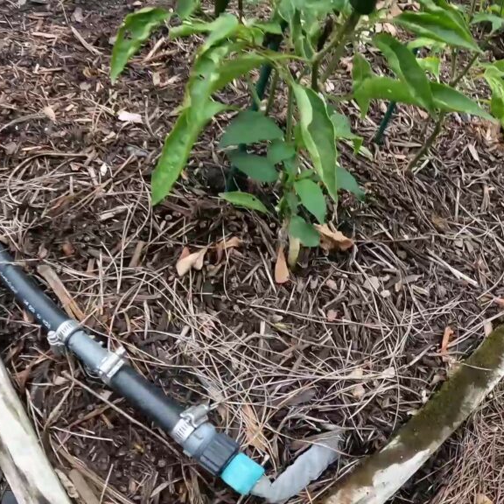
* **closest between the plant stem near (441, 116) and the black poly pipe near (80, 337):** the black poly pipe
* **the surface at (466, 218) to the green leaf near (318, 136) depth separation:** 0.328 metres
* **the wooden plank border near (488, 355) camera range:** 0.784 metres
